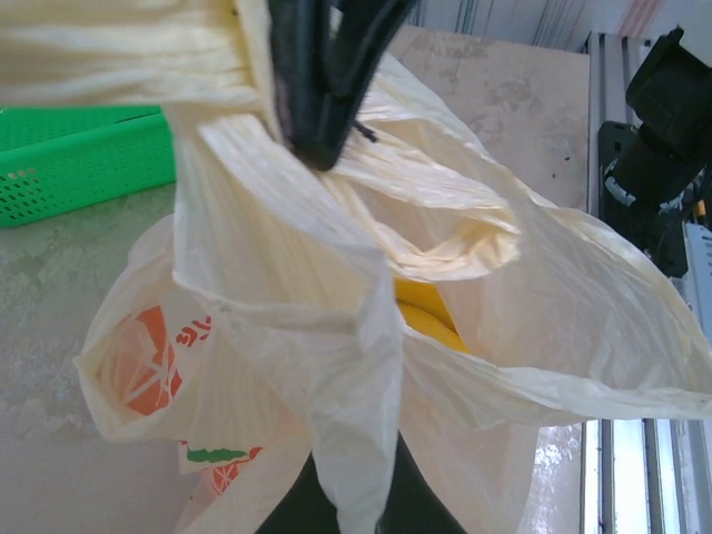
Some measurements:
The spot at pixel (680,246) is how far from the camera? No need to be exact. 15 in.
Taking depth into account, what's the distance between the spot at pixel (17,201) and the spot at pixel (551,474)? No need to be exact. 19 in.
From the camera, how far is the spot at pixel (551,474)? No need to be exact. 11 in.
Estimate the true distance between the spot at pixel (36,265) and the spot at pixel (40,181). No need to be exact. 3 in.
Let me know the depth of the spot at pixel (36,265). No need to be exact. 15 in.
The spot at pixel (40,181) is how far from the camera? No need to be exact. 14 in.
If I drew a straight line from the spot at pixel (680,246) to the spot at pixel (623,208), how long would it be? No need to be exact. 2 in.
